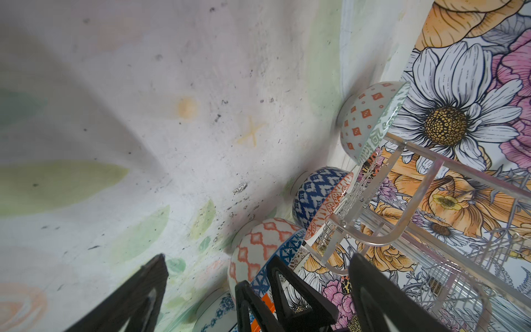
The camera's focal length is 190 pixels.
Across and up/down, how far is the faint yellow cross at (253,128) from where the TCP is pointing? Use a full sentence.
In its own frame, the gripper should go toward the faint yellow cross at (253,128) by 0.3 centimetres to the left and 3.9 centimetres up.
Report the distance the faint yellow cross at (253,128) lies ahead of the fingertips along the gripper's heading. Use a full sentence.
Counting only the direction the gripper points, the faint yellow cross at (253,128) is ahead of the jaw tips by 9.2 centimetres.
